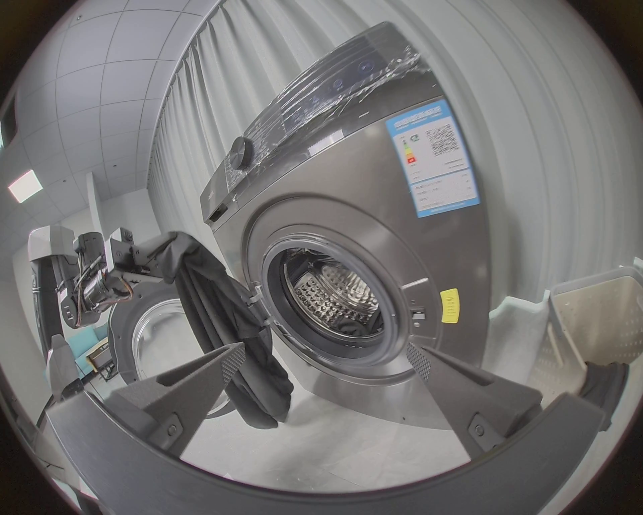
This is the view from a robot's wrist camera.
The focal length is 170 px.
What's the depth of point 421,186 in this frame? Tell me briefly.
From where the picture was taken, point 421,186 is about 157 mm away.
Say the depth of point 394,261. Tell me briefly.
Seen from the camera, point 394,261 lies at a depth of 216 mm.
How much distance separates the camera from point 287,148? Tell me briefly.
Along the camera's viewing axis, point 287,148 is 214 mm out.
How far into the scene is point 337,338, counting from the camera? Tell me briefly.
The camera sees point 337,338 at a depth of 455 mm.
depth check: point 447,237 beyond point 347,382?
No
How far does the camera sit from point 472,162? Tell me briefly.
The distance between the lens and point 472,162 is 120 mm.
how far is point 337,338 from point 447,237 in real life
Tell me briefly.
In the real scene, point 447,237 and point 337,338 are separated by 394 mm, point to point.
